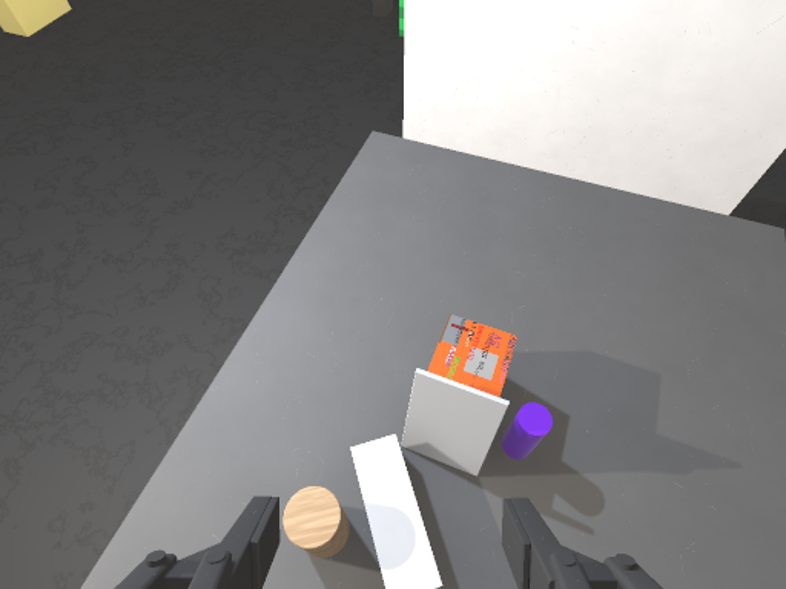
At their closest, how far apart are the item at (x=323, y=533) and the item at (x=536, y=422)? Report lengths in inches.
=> 5.7
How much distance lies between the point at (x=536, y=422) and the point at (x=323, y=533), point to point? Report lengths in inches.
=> 6.9
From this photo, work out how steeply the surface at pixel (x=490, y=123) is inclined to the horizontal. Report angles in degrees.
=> 90
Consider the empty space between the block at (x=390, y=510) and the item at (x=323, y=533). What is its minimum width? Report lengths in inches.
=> 0.6
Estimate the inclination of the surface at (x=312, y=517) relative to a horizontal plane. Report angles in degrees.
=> 0
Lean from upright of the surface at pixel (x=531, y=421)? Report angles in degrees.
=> 89
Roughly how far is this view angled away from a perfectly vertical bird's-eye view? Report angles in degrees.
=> 34
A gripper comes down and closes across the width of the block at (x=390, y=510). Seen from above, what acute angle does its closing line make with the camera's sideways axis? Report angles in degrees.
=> 16
